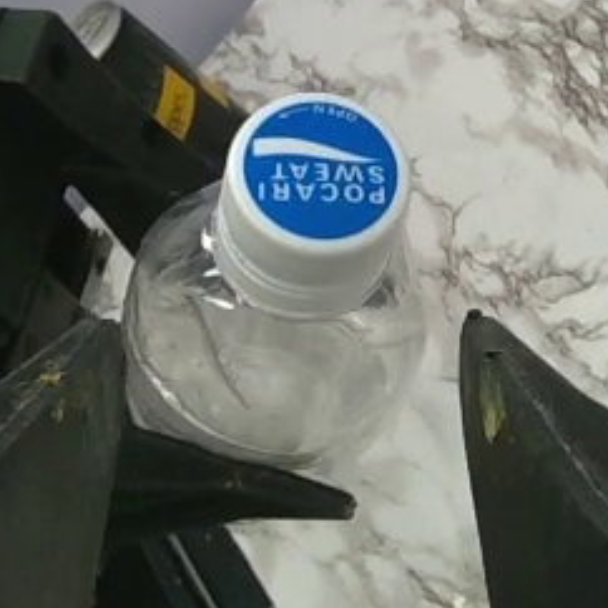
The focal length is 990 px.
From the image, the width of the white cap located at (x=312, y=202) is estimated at 3 cm.
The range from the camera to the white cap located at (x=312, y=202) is 15 cm.
